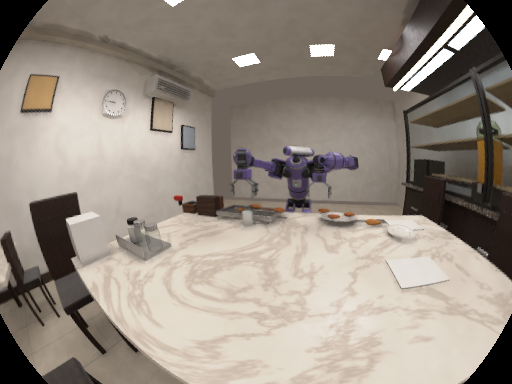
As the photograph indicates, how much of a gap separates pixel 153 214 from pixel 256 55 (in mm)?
3619

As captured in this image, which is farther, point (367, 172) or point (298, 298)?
point (367, 172)

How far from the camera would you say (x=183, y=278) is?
1.766 feet

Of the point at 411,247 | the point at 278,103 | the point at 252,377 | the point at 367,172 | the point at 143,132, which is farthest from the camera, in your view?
the point at 278,103

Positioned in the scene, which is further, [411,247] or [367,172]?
[367,172]

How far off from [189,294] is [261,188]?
535.9 cm

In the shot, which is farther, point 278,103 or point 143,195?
point 278,103

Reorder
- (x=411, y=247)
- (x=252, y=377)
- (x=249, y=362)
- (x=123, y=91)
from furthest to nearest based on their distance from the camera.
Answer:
(x=123, y=91), (x=411, y=247), (x=249, y=362), (x=252, y=377)

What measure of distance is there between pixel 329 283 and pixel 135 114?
3314 millimetres

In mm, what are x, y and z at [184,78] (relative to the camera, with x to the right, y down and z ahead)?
(-1608, -2553, 3013)

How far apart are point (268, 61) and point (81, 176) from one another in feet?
12.640

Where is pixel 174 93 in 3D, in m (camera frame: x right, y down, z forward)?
(-1.581, -1.911, 2.667)

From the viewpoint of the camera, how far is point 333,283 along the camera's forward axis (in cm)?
48.6

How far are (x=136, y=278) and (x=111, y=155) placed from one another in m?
2.404

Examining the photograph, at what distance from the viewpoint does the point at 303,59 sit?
2.628m

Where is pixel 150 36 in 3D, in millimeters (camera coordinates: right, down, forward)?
(-1637, -2412, 1479)

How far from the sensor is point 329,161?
3.368ft

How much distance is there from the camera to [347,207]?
4168 millimetres

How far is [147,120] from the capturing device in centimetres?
247.2

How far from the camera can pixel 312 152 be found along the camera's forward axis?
4.866 feet

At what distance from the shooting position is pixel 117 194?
2049 mm

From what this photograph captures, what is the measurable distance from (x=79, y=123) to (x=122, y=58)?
1.353 m

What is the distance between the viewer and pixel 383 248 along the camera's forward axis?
64.4cm
